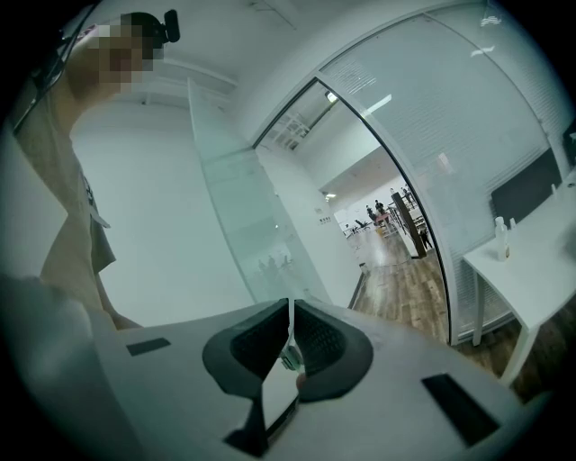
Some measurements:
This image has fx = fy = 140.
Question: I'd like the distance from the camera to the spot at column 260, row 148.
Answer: 198.3 cm from the camera.

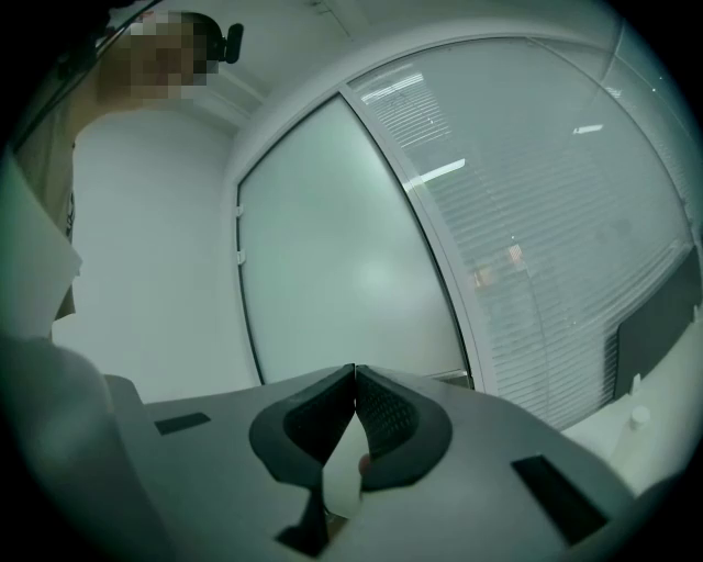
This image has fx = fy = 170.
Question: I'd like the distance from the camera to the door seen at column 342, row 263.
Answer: 51.8 cm from the camera.

